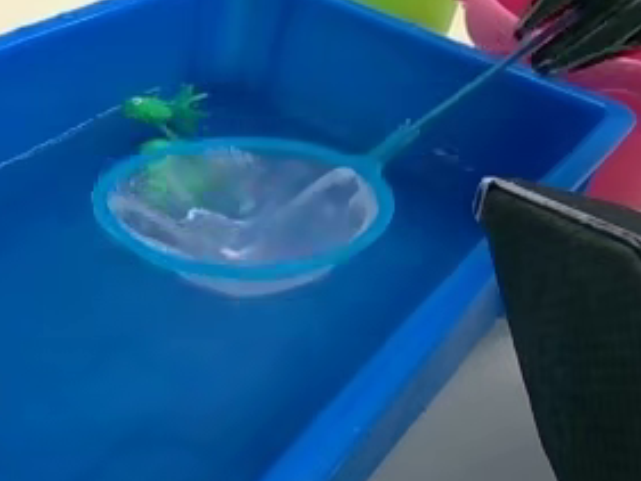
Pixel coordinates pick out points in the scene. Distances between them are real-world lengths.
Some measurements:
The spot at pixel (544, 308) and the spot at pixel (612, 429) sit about 0.014 m from each other.
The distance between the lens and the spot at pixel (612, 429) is 0.081 m.
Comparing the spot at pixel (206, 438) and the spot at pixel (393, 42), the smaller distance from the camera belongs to the spot at pixel (206, 438).
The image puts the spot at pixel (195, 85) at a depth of 0.429 m.
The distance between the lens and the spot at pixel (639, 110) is 0.375 m.
